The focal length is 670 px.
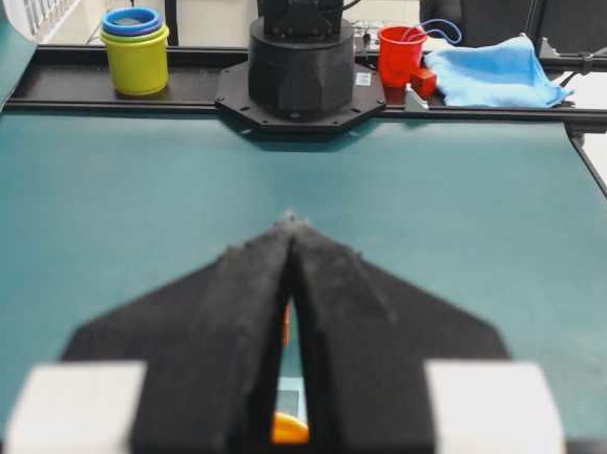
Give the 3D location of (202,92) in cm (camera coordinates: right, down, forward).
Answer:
(-12.7, -16.9, 83.4)

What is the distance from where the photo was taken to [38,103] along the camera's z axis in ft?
2.62

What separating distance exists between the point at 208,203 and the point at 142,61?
0.26m

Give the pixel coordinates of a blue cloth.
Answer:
(494, 72)

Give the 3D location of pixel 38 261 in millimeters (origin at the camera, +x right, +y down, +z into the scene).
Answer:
(-224, 29, 556)

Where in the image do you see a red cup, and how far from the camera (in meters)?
(402,55), 0.804 meters

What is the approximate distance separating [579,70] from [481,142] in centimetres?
23.3

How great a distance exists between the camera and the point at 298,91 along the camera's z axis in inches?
28.11

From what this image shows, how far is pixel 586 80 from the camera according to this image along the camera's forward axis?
2.921ft

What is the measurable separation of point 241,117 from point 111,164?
151mm

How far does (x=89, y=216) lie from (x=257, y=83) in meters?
0.24

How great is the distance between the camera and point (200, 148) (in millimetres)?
724

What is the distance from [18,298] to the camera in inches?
20.39

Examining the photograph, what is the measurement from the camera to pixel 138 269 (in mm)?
555

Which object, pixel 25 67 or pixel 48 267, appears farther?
pixel 25 67

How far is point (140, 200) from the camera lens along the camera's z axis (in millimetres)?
636

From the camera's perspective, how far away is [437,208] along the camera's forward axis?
0.64 metres

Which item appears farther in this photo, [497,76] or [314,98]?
[497,76]
